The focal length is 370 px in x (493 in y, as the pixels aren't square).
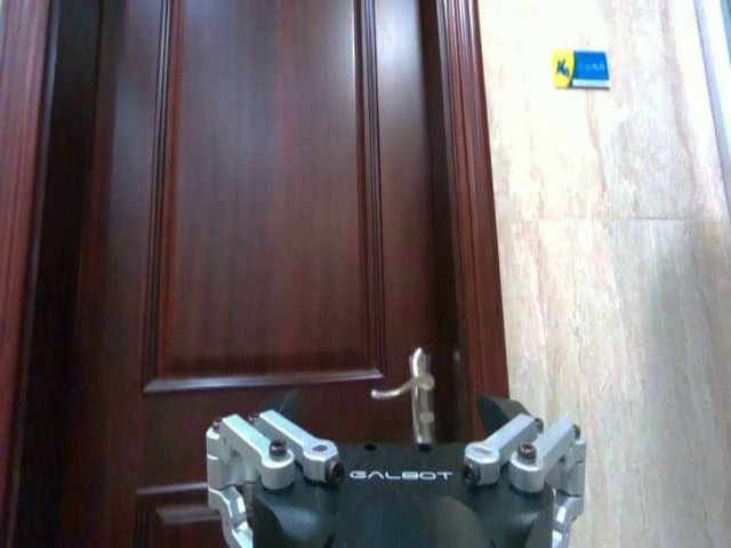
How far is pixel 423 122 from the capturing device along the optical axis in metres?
0.801

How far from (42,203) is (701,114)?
4.091ft

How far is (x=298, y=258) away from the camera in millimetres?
731

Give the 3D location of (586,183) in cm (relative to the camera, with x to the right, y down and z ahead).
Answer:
(41.0, -13.5, 71.8)

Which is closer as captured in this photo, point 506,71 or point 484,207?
point 484,207

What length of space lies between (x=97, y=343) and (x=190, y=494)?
0.267 meters

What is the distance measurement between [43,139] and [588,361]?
981mm

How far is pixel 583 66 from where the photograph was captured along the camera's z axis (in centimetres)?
75.8

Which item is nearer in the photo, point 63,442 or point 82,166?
point 63,442

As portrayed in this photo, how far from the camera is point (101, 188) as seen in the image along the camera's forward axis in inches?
27.84

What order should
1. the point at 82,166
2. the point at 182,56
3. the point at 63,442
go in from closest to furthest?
the point at 63,442, the point at 82,166, the point at 182,56

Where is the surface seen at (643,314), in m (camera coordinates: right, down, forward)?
(0.501, 0.055, 0.690)

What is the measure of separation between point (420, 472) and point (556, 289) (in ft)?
2.088

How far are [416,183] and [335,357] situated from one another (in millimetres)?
318

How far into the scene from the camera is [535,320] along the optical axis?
0.664 m

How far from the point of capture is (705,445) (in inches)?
26.22

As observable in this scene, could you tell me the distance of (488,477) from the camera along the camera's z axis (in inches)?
4.88

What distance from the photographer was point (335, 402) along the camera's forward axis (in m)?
0.694

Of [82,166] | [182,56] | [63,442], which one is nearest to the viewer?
[63,442]

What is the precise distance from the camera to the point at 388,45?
825 mm

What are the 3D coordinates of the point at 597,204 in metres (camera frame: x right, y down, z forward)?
(0.430, -0.102, 0.714)

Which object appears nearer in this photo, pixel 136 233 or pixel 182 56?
pixel 136 233

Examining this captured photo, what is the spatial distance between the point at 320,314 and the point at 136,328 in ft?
1.109
